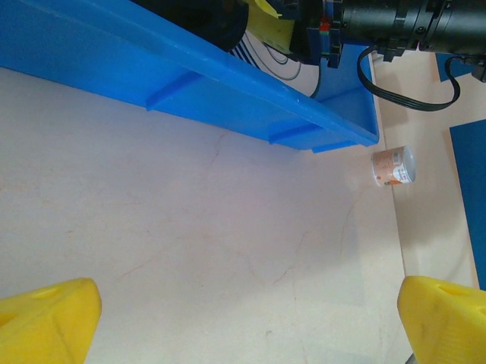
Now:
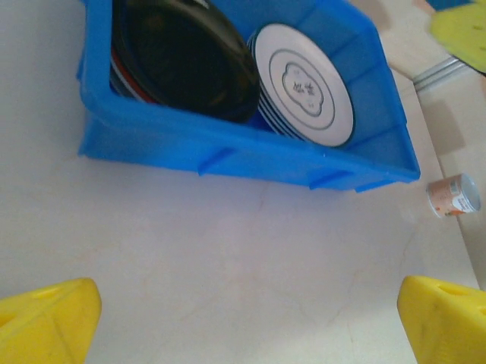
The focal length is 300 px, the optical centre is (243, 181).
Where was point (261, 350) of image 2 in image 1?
[207, 311]
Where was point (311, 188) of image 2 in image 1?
[270, 142]
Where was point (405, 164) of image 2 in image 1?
[367, 127]
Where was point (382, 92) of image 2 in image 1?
[351, 49]
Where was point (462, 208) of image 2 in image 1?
[400, 179]
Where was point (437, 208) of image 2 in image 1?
[379, 177]
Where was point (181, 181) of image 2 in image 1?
[122, 115]
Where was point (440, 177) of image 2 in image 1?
[384, 148]
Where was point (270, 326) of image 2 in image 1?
[218, 286]
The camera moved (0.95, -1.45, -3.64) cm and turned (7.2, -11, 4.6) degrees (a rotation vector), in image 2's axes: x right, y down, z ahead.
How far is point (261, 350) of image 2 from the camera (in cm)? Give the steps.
Same point in image 1: (207, 311)
Lens distortion: small
Without the rotation = (207, 311) rotated by (-7.2, 11, -4.6) degrees = (277, 359)
Parallax in x = 277 - 261 = 16 px
Pixels from centre = 277 - 243 = 34 px
Depth = (focal length * move right - pixels from centre * move ahead) / parallax = (300 * 0.95 - 34 * (-3.64)) / 16 = (285 - (-123.76)) / 16 = 408.76 / 16 = 25.5 cm
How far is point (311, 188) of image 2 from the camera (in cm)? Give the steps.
Same point in image 1: (270, 142)
Lens distortion: small
Without the rotation = (270, 142) rotated by (-7.2, 11, -4.6) degrees = (327, 175)
Parallax in x = 327 - 311 = 16 px
Pixels from centre = 327 - 243 = 84 px
Depth = (focal length * move right - pixels from centre * move ahead) / parallax = (300 * 0.95 - 84 * (-3.64)) / 16 = (285 - (-305.76)) / 16 = 590.76 / 16 = 36.9 cm
